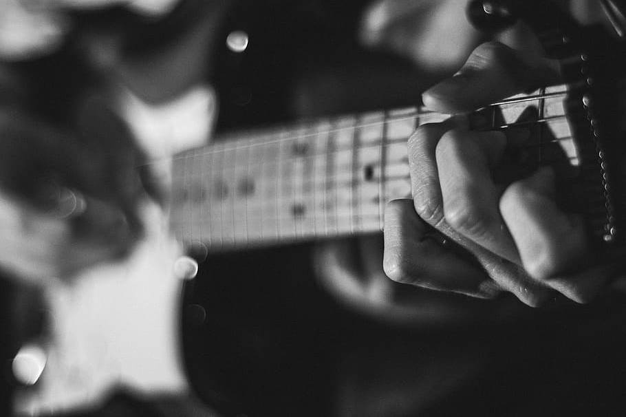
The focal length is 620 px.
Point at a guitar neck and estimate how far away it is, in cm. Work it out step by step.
Pixel: (319, 173)
Edge pixels: (170, 215), (564, 110)
Size in pixels = sqrt((564 - 170)^2 + (215 - 110)^2) = 408 px
Actual size: about 32.0 cm
Distance from the camera = focal length * actual size / size in pixels = 620 * 32.0 / 408 = 48.6 cm
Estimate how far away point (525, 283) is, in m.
0.31
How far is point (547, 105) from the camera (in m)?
0.31
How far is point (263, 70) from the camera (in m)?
0.65
